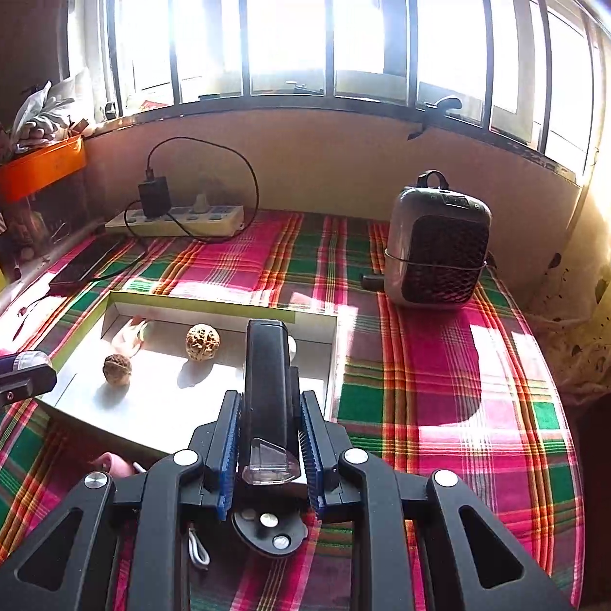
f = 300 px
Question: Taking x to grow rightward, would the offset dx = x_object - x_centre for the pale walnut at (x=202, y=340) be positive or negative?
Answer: negative

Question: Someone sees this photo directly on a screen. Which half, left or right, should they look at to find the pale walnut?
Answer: left

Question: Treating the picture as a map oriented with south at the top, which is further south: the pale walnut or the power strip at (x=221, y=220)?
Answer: the power strip

